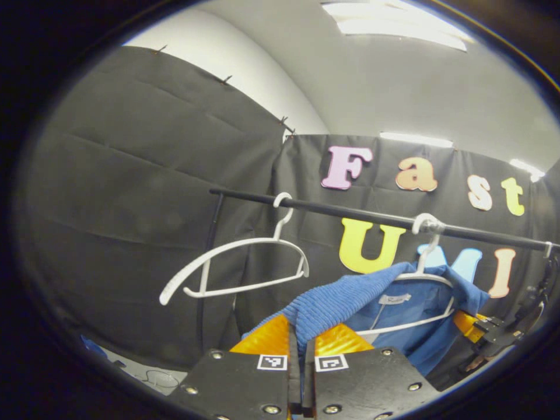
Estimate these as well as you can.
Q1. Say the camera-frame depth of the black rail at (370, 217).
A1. 271 mm

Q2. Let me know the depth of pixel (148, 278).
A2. 734 mm

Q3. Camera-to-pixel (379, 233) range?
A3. 949 mm

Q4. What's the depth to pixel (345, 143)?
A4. 1255 mm

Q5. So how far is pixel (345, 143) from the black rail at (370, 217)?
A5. 1192 mm

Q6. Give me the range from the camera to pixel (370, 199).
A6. 1049 mm

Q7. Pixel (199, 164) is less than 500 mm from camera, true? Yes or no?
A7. no

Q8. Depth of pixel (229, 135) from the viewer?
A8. 1156 mm

